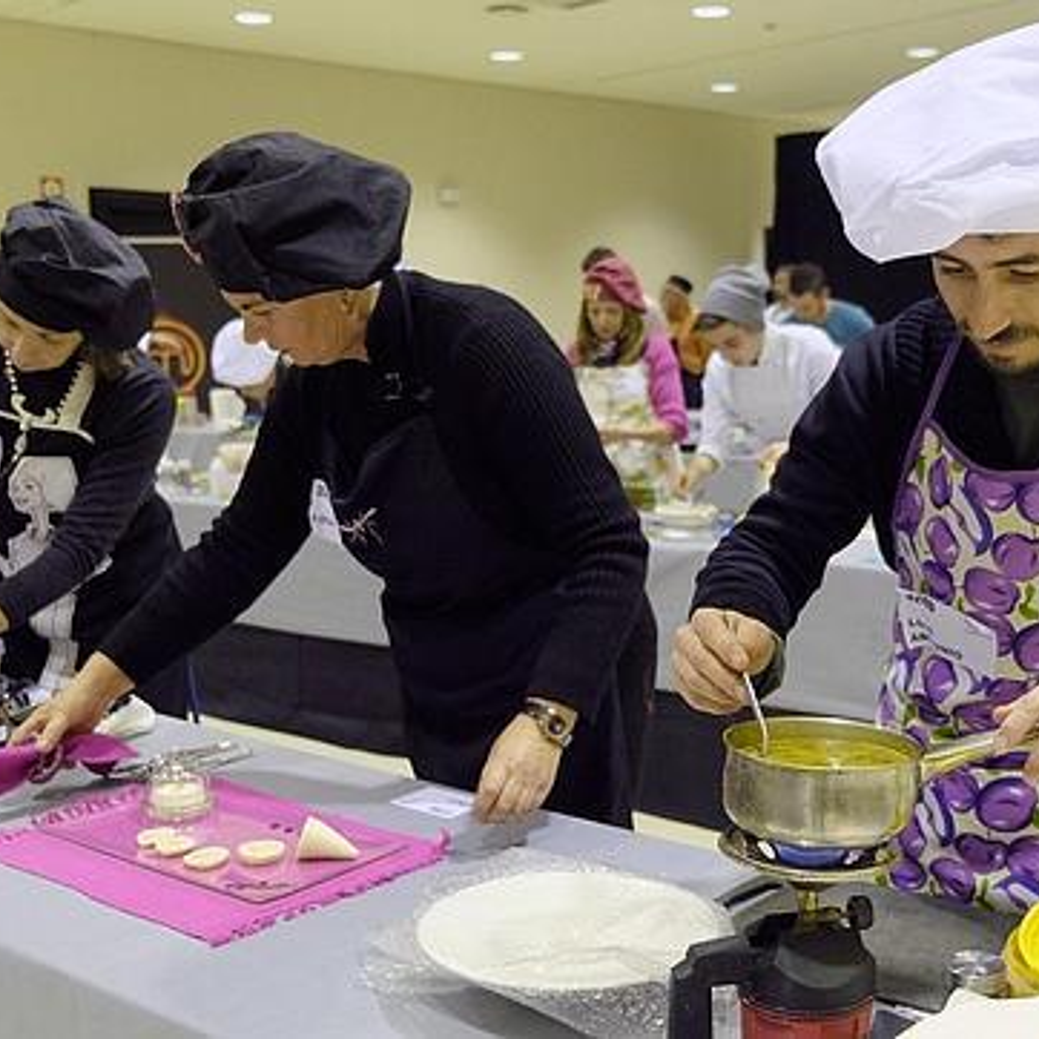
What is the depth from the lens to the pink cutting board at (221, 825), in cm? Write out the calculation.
Opposite edges: (37, 825), (439, 853)
Physical span across the line of sight ≈ 39.1 cm
Apparent span = √((439 − 37)² + (853 − 825)²) = 403 px
Focal length ≈ 1440 px
Depth = focal length × physical span / apparent span = 1440 × 39.1 / 403 = 139.7 cm
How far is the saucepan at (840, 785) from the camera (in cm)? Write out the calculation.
Opposite edges: (722, 745), (995, 752)
Physical span across the line of sight ≈ 17.1 cm
Apparent span = √((995 − 722)² + (752 − 745)²) = 273 px
Depth = focal length × physical span / apparent span = 1440 × 17.1 / 273 = 90.2 cm
